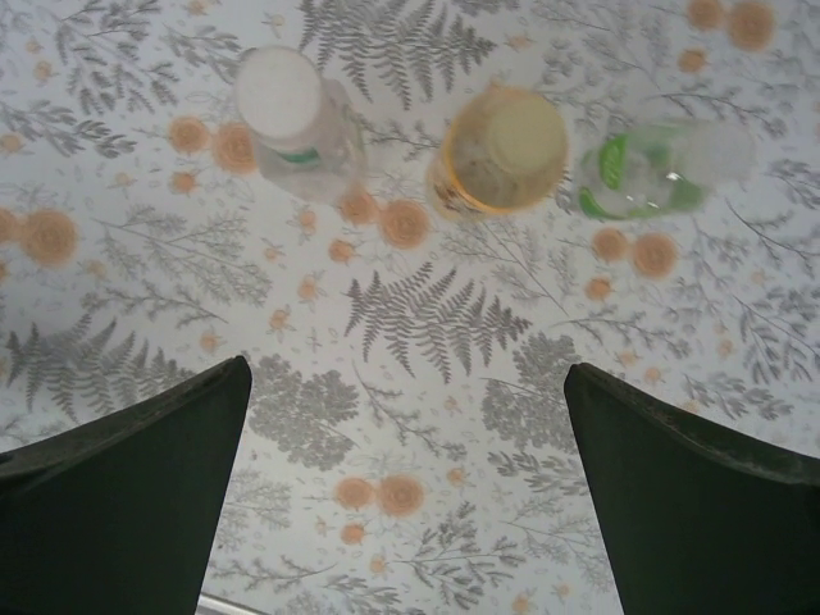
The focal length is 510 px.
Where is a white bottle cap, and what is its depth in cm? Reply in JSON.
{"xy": [279, 96], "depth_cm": 21.0}
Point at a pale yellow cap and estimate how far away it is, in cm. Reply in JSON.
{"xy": [525, 137], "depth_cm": 21.5}
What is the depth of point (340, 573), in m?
0.454
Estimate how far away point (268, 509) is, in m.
0.444
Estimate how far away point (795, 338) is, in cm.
44.7
